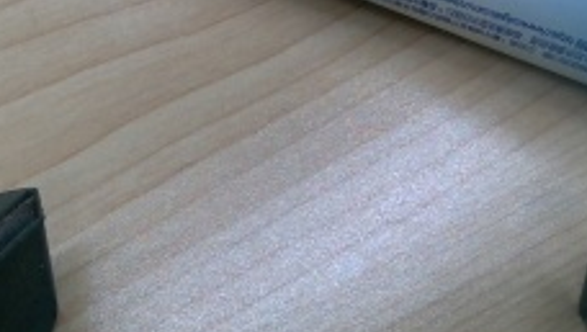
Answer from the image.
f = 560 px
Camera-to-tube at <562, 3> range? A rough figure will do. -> 10 cm.
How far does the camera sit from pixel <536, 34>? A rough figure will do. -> 11 cm.
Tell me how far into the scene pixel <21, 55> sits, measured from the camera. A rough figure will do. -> 12 cm.
